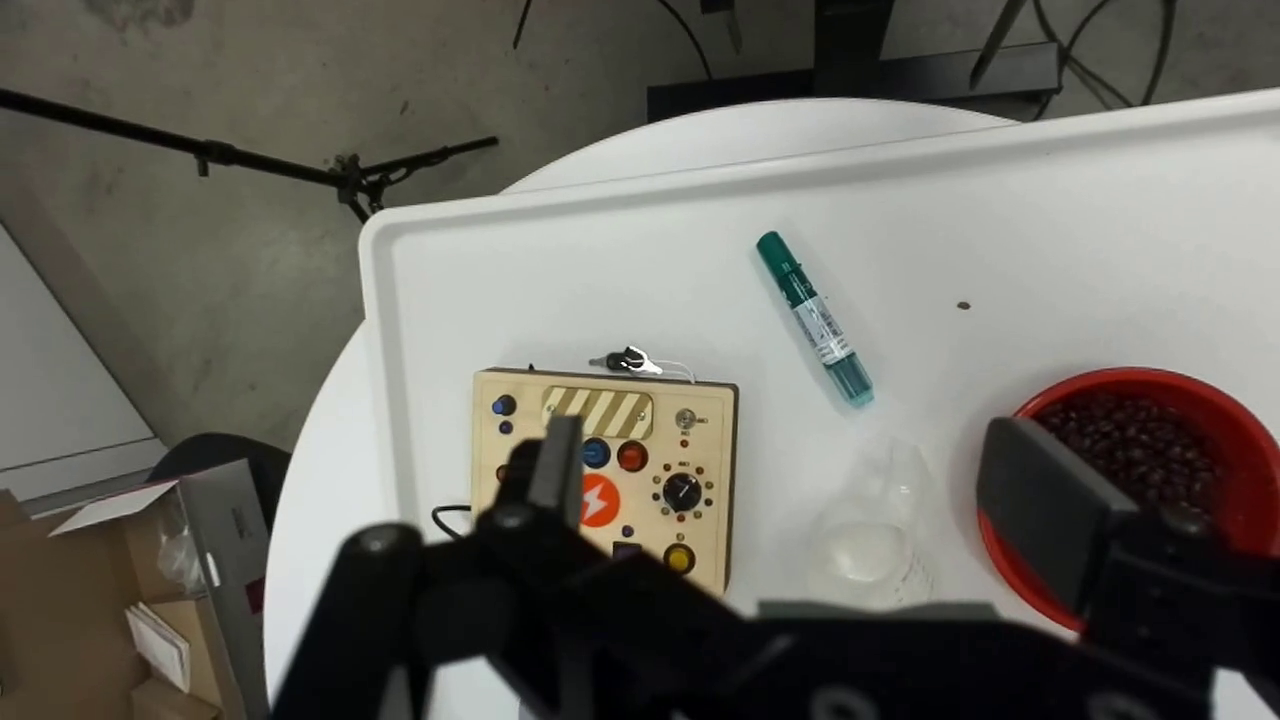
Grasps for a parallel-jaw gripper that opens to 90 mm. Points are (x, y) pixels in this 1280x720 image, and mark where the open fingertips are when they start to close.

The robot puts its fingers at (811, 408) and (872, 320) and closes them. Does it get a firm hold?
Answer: Yes

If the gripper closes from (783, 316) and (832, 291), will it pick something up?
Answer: Yes

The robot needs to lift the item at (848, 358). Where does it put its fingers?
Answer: [[788, 334], [844, 301]]

